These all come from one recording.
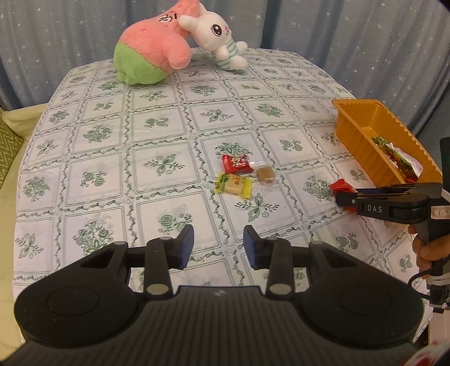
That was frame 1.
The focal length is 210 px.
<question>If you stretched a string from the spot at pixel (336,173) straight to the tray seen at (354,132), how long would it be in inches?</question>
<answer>3.3 inches.</answer>
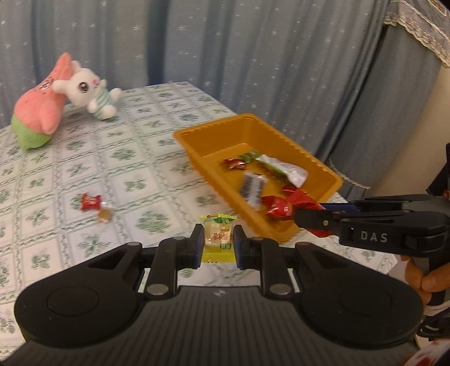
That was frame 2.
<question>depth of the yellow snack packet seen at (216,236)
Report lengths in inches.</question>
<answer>5.7 inches.</answer>
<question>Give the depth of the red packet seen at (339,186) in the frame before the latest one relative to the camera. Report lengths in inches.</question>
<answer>10.4 inches.</answer>
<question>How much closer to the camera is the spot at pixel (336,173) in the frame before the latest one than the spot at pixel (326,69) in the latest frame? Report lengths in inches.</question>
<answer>26.0 inches.</answer>
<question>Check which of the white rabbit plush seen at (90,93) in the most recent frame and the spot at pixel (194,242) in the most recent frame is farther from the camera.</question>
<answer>The white rabbit plush seen at (90,93) in the most recent frame.</answer>
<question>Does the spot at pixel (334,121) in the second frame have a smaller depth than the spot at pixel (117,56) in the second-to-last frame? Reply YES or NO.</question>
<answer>NO.</answer>
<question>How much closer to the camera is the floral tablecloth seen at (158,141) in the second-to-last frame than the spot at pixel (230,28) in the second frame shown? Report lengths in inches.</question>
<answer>16.0 inches.</answer>
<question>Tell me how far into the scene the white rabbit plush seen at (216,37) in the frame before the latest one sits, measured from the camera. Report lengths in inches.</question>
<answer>14.7 inches.</answer>
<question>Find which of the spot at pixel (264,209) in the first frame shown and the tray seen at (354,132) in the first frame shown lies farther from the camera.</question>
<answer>The tray seen at (354,132) in the first frame shown.</answer>
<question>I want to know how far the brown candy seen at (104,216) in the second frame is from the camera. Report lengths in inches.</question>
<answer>11.4 inches.</answer>
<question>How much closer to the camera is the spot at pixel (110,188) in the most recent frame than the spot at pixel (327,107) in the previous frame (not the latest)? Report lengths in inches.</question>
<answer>3.1 inches.</answer>
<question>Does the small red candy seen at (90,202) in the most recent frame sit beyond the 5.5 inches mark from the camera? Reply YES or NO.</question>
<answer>YES.</answer>
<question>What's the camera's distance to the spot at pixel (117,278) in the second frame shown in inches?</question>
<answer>2.4 inches.</answer>
